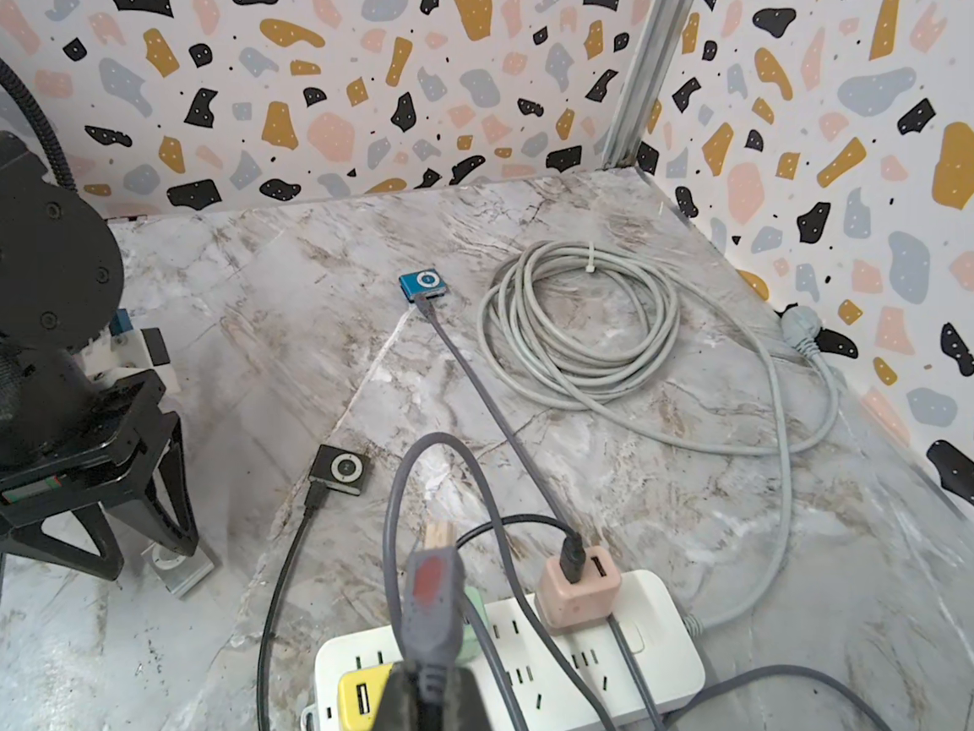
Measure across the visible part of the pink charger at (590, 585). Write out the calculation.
Real size ≈ 4.9 cm
Endpoints: (536, 600), (621, 578)
Size in the image = √((621 - 536)² + (600 - 578)²) = 88 px
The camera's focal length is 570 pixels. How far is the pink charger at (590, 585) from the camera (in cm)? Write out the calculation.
Depth = focal length × real size / size in the image = 570 × 4.9 / 88 = 31.7 cm
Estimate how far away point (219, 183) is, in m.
0.680
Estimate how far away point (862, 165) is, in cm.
52.9
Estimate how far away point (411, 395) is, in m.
0.487
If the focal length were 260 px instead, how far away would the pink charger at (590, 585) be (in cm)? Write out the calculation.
Depth = focal length × real size / size in the image = 260 × 4.9 / 88 = 14.5 cm
